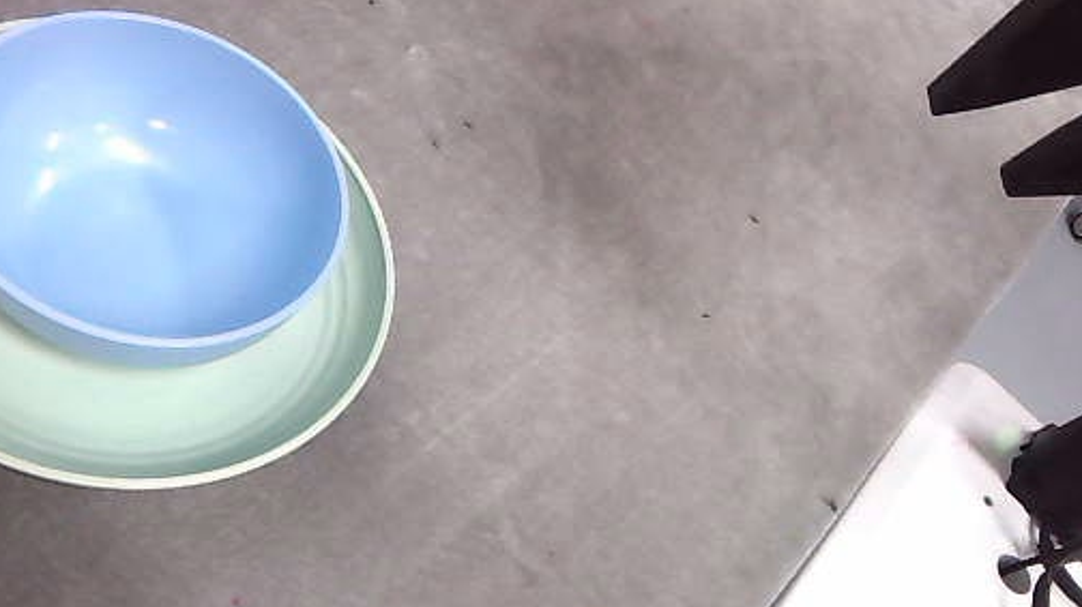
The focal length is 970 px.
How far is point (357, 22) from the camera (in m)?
0.476
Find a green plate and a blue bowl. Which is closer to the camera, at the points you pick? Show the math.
Green plate: at (54, 415), depth ≈ 33.2 cm
Blue bowl: at (136, 185), depth ≈ 38.6 cm
Compare the depths: 33.2 < 38.6
Closer to the camera: green plate
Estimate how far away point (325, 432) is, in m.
0.378
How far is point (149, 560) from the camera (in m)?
0.331
